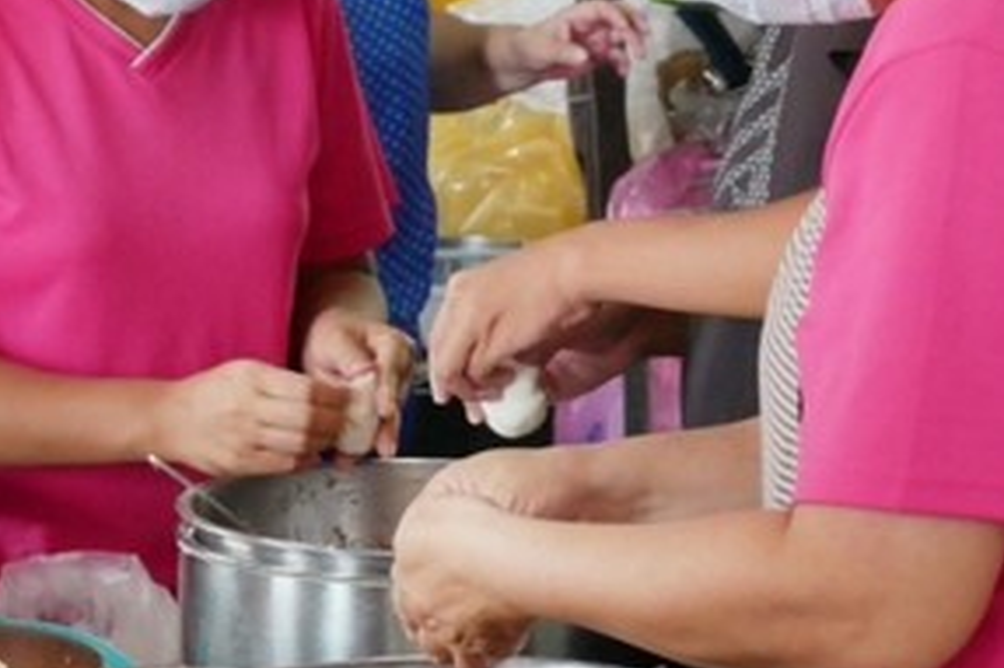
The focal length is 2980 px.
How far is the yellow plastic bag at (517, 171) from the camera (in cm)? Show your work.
Edge pixels: (430, 173), (580, 173)
Physical span ≈ 23.8 cm
Span in pixels = 580 - 430 = 150 px
Distance from the camera = focal length * physical span / span in pixels = 2980 * 23.8 / 150 = 472.8 cm
